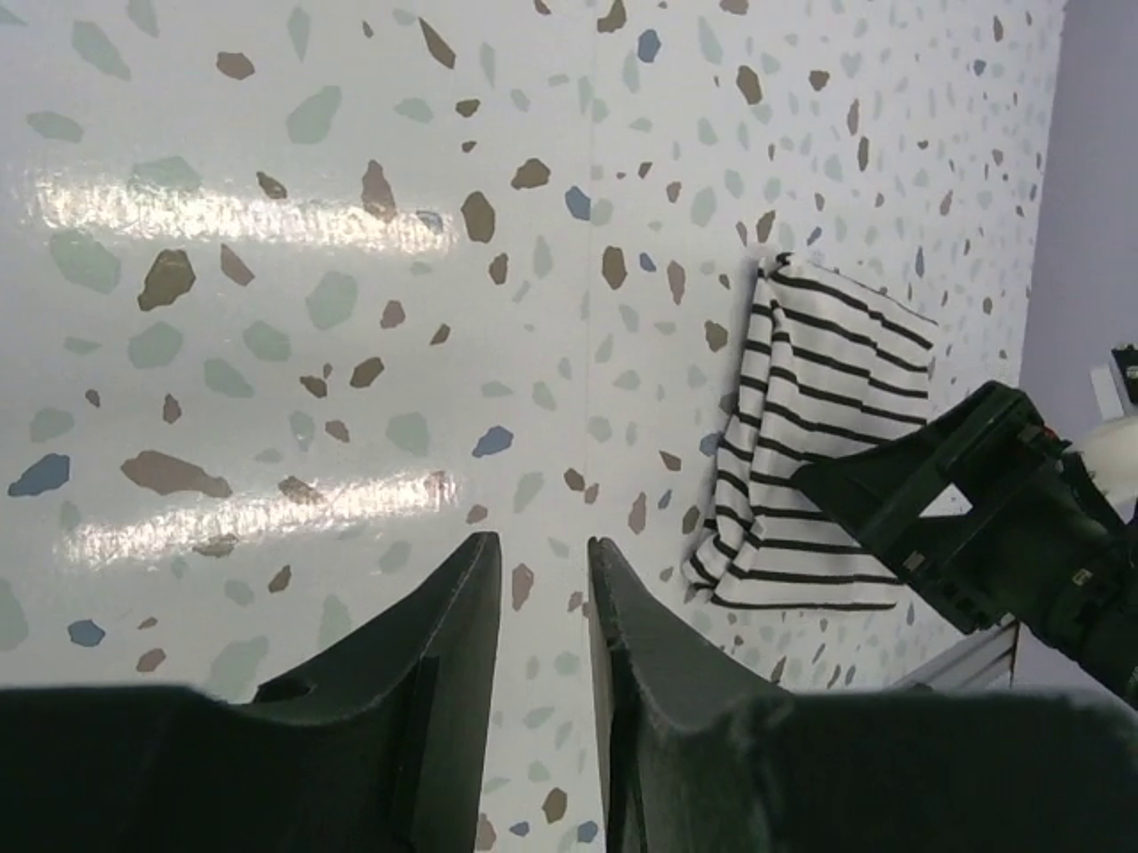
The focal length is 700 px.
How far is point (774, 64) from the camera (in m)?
0.359
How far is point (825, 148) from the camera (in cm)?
39.6
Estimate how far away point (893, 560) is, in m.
0.341
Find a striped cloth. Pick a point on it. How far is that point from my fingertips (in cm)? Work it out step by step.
Where the fingertips would meet: at (541, 546), depth ≈ 14.8 cm
Striped cloth: at (836, 356), depth ≈ 42.3 cm
Ahead = object depth − fingertip depth = 42.3 − 14.8 = 27.5 cm
Right of the fingertips ≈ 16.5 cm
Down from the fingertips ≈ -7.1 cm
Straight-line distance = √(ahead² + right² + down²) = √(27.5² + 16.5² + (-7.1)²) = 32.8 cm
